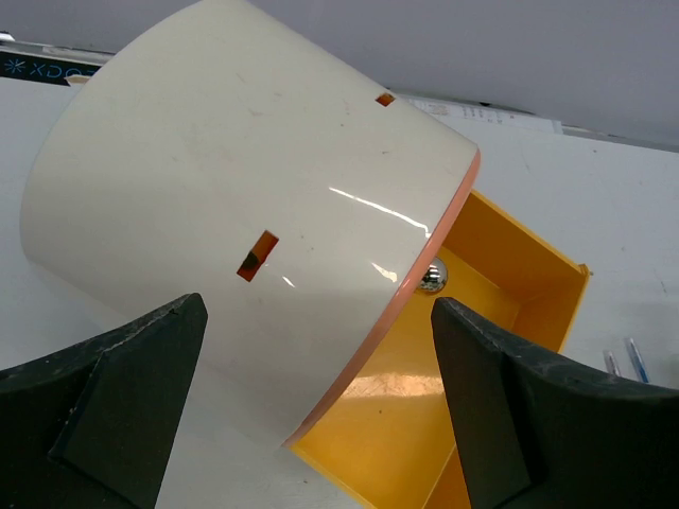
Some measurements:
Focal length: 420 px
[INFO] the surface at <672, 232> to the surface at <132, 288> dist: 27.3 inches
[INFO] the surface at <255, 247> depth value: 6.8 inches
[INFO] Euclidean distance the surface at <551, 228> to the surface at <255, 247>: 18.8 inches
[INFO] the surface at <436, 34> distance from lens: 19.5 inches
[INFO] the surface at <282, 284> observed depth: 6.7 inches
